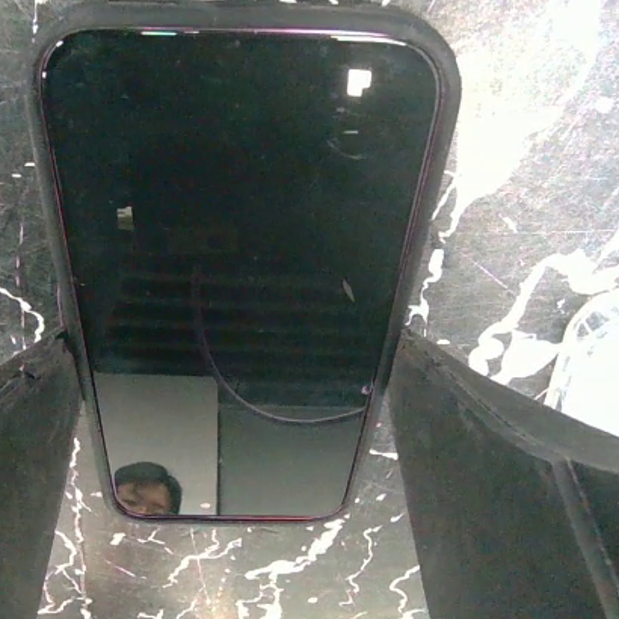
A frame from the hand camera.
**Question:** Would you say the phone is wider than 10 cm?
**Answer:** No

